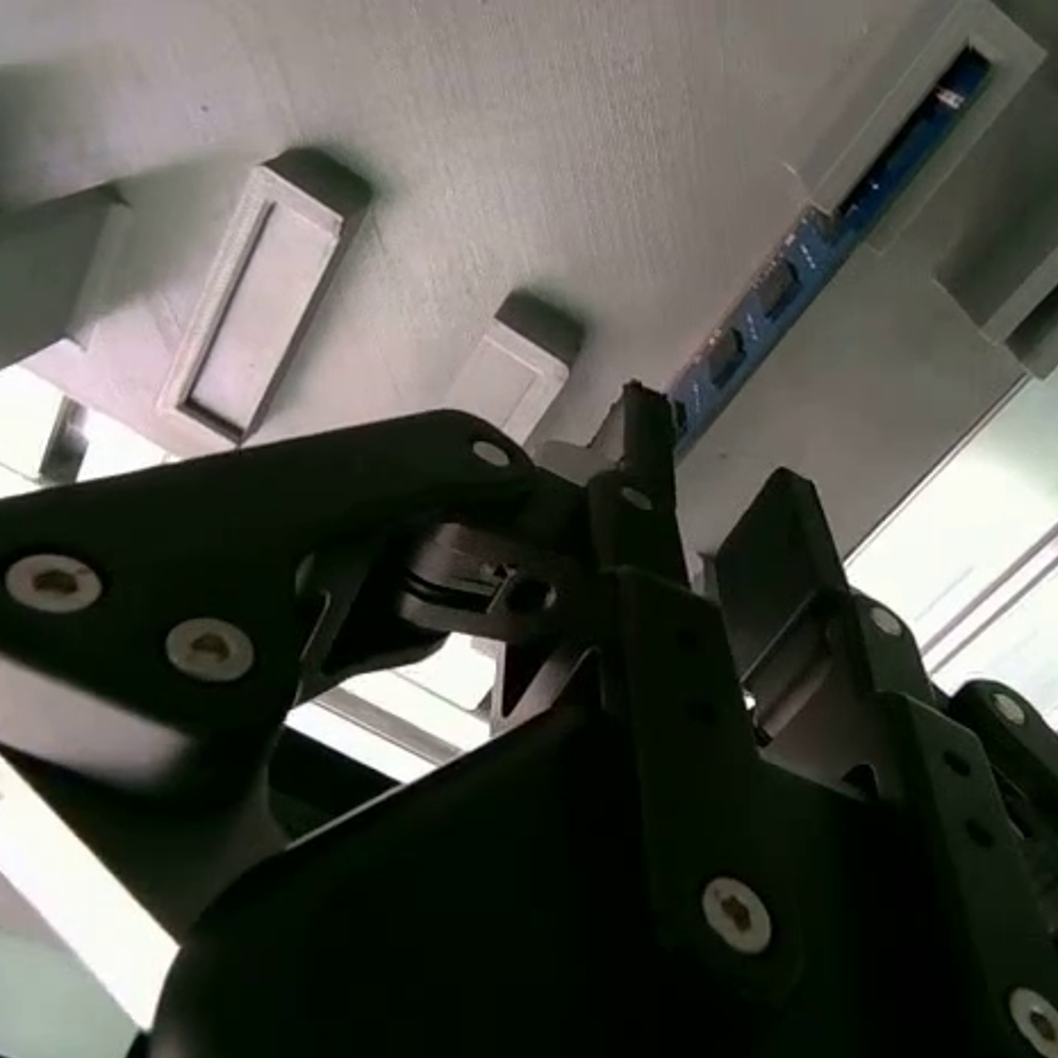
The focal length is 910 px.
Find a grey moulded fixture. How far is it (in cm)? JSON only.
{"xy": [301, 205], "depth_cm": 15.6}
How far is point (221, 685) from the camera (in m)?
0.069
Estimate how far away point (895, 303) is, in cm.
16.9
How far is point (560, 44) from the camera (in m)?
0.150
